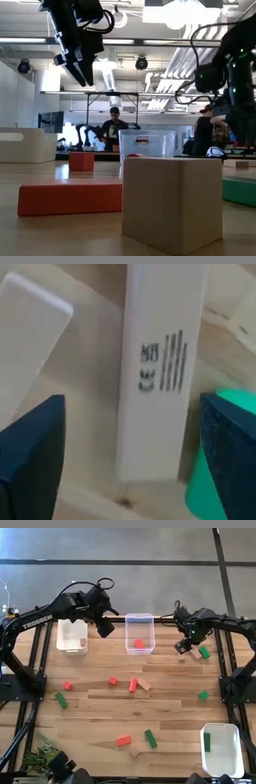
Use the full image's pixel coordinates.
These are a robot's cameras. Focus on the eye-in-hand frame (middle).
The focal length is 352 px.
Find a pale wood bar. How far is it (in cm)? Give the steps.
Location: (162, 342)
Edges: (123, 345), (197, 349)
Span in pixels = √((197 − 123)² + (349 − 345)²) = 74 px
Real span ≈ 3.3 cm
Depth = focal length × real span / span in pixels = 352 × 3.3 / 74 = 15.7 cm
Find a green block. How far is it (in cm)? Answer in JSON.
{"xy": [206, 495], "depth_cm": 17.2}
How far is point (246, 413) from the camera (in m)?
0.090
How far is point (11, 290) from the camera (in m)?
0.150
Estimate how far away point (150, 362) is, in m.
0.156
